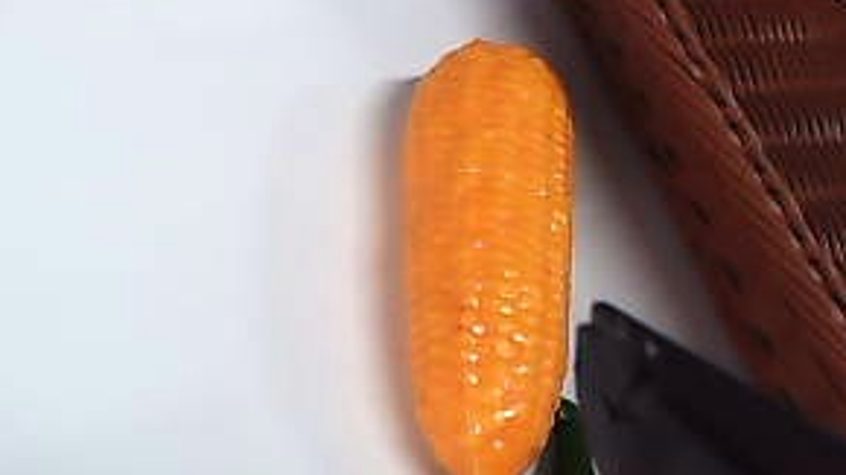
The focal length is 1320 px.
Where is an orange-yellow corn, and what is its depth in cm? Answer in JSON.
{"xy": [488, 126], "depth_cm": 37.1}
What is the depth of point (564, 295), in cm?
35.0
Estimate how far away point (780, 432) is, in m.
0.10
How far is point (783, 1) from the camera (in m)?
0.51
